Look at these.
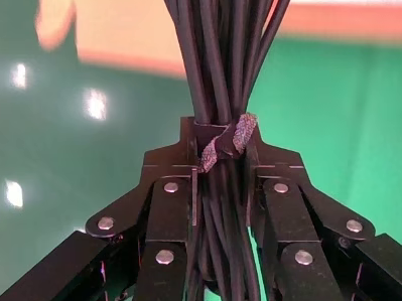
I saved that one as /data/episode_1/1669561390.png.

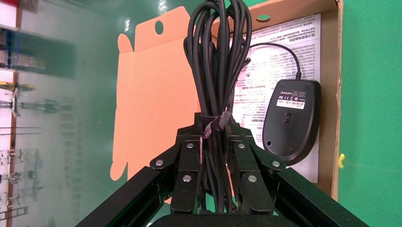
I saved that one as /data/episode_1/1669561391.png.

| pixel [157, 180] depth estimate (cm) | 10.0 |
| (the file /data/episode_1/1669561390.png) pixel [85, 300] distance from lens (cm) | 9.7 |
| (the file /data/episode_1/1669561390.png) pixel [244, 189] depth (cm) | 15.1 |
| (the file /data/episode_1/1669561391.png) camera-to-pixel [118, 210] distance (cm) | 7.8 |
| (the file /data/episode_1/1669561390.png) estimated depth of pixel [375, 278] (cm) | 9.9 |
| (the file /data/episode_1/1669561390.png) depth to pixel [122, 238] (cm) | 10.6 |
